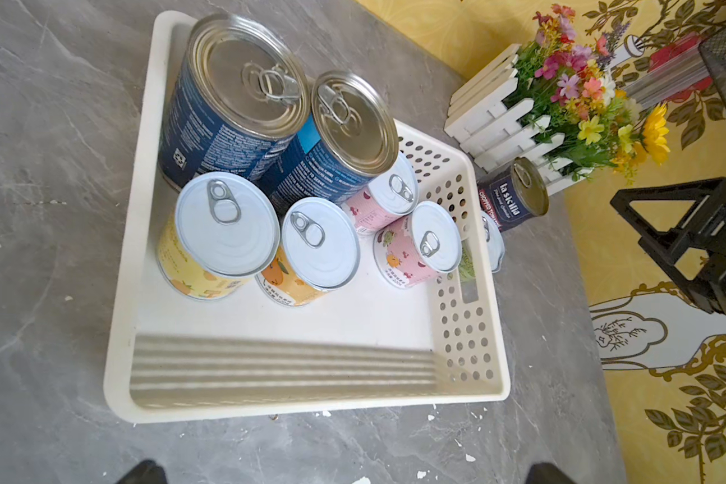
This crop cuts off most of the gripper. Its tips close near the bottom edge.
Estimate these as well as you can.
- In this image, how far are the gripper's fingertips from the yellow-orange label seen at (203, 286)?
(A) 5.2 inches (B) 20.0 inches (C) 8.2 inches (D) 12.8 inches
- C
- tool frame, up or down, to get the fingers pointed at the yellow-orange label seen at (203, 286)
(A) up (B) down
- B
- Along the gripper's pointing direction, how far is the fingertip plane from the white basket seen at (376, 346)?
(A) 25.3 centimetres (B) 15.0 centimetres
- A
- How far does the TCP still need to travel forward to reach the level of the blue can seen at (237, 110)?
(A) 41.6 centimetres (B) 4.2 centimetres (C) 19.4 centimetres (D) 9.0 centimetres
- C
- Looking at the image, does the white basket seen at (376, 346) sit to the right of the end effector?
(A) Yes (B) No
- A
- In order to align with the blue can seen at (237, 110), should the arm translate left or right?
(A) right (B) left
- B
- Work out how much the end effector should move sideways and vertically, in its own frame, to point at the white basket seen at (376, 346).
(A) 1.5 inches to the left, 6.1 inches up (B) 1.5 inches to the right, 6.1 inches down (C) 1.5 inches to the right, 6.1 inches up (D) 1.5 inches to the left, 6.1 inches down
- B
